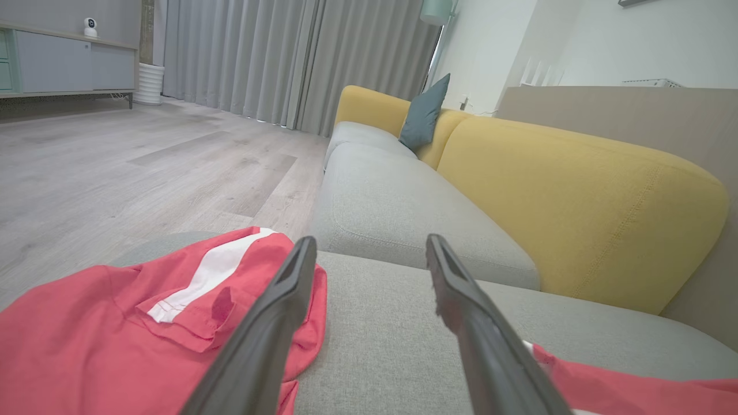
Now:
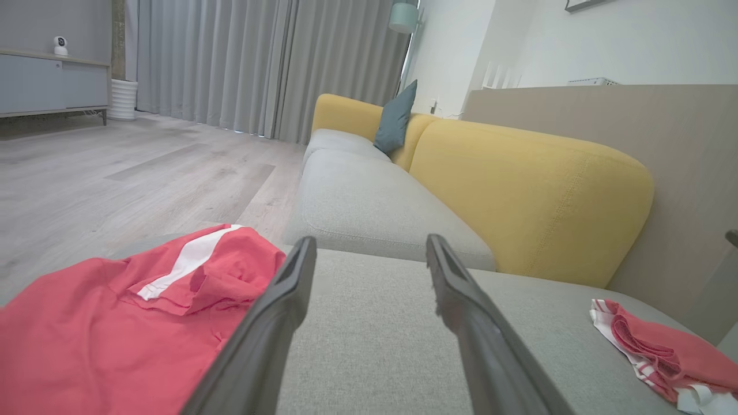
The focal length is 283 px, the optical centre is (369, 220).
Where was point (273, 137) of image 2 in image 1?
[295, 128]
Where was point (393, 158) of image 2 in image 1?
[419, 155]
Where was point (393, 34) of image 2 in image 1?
[424, 26]
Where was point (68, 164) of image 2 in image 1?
[92, 146]
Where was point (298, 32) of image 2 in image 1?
[326, 21]
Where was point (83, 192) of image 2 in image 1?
[105, 176]
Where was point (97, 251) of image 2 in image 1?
[115, 238]
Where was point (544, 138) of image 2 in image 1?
[603, 142]
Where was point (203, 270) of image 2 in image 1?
[229, 293]
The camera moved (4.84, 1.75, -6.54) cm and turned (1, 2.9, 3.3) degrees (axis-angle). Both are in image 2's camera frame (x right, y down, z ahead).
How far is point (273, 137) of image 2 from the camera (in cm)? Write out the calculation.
Same point in image 1: (295, 128)
Lens distortion: small
With the camera's turn undone = (295, 128) rotated by (-1, -2.9, -3.3) degrees = (275, 137)
Disparity in x = 275 - 273 = 2 px, too small to triangulate
Depth ≈ 356.0 cm
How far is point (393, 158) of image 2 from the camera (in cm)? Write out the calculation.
Same point in image 1: (419, 155)
Lens distortion: small
With the camera's turn undone = (419, 155) rotated by (-1, -2.9, -3.3) degrees = (401, 158)
Disparity in x = 401 - 393 = 8 px, too small to triangulate
Depth ≈ 201.9 cm
